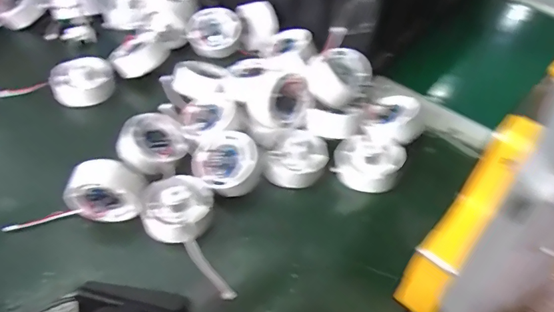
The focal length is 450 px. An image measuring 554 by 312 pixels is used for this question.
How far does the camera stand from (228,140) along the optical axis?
1.331ft

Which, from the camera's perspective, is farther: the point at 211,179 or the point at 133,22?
the point at 133,22

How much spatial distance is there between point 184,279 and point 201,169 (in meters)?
0.098

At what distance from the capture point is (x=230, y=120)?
1.388ft

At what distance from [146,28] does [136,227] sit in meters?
0.263

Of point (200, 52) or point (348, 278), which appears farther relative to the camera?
point (200, 52)

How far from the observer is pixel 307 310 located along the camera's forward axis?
346mm

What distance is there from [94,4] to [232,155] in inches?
13.13

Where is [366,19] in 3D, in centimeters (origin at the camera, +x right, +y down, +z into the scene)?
(9.5, -14.4, 47.6)

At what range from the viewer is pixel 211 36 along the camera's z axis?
21.24 inches

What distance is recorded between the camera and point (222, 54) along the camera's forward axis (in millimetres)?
543

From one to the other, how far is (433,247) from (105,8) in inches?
20.38

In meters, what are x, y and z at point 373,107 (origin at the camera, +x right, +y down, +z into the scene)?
(0.098, -0.049, 0.459)

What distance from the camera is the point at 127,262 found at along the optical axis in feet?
1.223

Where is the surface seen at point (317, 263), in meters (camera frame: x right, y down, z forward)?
(0.032, 0.086, 0.363)

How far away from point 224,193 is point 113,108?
8.56 inches

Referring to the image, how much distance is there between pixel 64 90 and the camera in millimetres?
492

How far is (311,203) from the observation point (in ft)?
1.346

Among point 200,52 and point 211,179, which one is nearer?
point 211,179

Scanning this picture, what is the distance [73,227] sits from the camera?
39.1cm

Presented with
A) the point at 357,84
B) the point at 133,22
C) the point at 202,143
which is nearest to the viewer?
the point at 202,143

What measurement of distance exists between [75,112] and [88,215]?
0.164 meters

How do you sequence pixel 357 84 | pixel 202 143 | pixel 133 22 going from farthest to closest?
1. pixel 133 22
2. pixel 357 84
3. pixel 202 143
